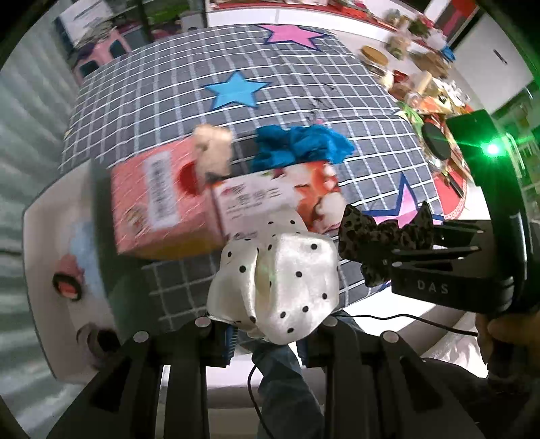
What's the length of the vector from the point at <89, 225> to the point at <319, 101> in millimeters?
around 421mm
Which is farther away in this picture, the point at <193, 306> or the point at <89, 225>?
the point at <193, 306>
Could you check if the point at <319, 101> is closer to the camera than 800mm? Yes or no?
yes
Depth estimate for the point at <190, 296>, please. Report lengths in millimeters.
around 252mm
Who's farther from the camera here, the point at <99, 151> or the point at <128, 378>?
the point at <99, 151>
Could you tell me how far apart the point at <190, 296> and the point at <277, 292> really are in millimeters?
around 227mm
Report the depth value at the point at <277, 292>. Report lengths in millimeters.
around 63mm
